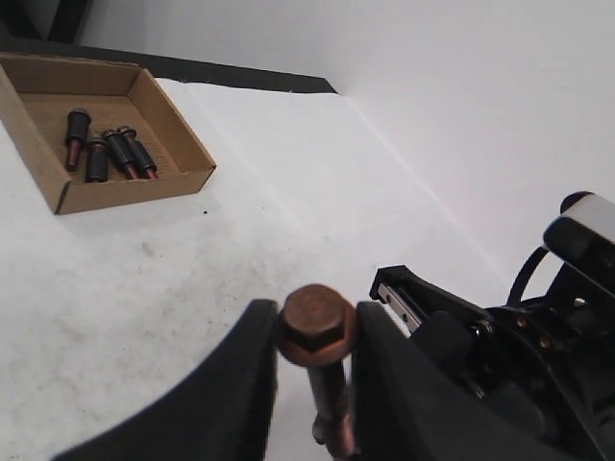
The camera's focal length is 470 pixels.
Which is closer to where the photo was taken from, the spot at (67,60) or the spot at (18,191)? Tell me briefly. The closer one is the spot at (18,191).
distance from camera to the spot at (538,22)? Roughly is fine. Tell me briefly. Roughly 67 cm from the viewpoint.
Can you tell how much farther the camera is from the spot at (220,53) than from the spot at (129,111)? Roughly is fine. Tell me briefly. Approximately 58 cm.
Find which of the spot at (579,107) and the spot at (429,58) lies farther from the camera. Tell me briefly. The farther one is the spot at (429,58).
